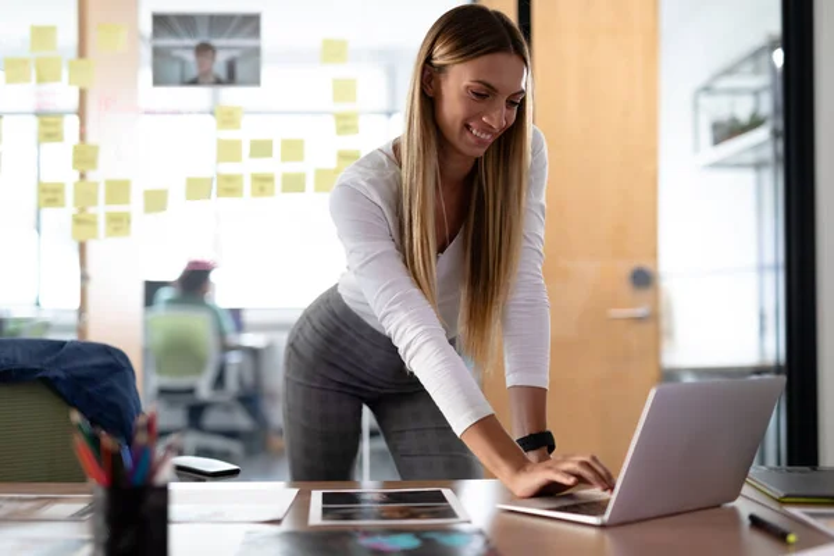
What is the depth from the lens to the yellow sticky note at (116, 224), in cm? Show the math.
Edges: (117, 211), (117, 237)
True size across the view ≈ 8.9 cm
Size in the image = 237 - 211 = 26 px
Focal length ≈ 970 px
Depth = focal length × true size / size in the image = 970 × 8.9 / 26 = 332.0 cm
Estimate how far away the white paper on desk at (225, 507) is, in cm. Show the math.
Edges: (169, 505), (291, 505)
True size across the view ≈ 14.5 cm
Size in the image = 291 - 169 = 122 px
Depth = focal length × true size / size in the image = 970 × 14.5 / 122 = 115.3 cm
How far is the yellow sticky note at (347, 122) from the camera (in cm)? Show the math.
Edges: (334, 123), (358, 123)
True size across the view ≈ 8.2 cm
Size in the image = 358 - 334 = 24 px
Depth = focal length × true size / size in the image = 970 × 8.2 / 24 = 331.4 cm
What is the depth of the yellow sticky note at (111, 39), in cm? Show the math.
Edges: (96, 37), (127, 37)
True size across the view ≈ 10.6 cm
Size in the image = 127 - 96 = 31 px
Depth = focal length × true size / size in the image = 970 × 10.6 / 31 = 331.7 cm
